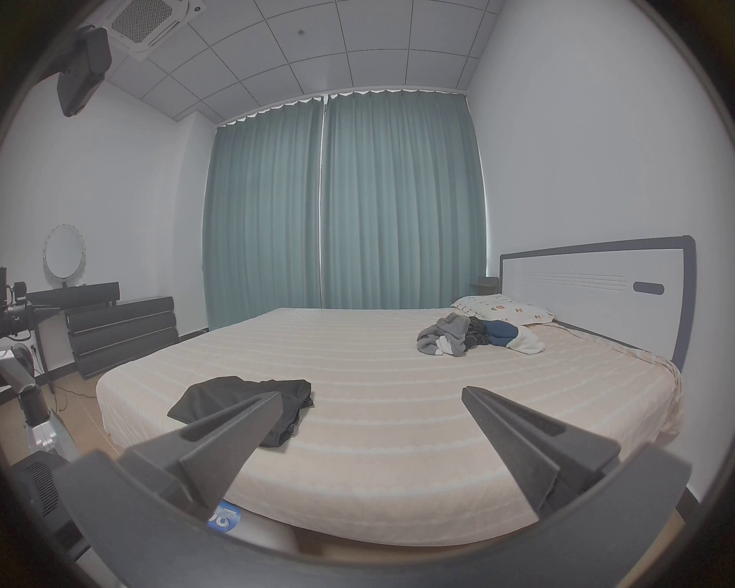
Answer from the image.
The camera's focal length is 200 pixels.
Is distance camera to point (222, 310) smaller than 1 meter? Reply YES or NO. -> NO
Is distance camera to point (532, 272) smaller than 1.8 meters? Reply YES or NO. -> YES
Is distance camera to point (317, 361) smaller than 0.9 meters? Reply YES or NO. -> YES
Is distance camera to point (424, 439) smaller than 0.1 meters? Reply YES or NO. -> NO
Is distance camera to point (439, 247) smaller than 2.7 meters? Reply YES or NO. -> YES
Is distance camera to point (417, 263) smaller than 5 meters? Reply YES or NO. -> YES
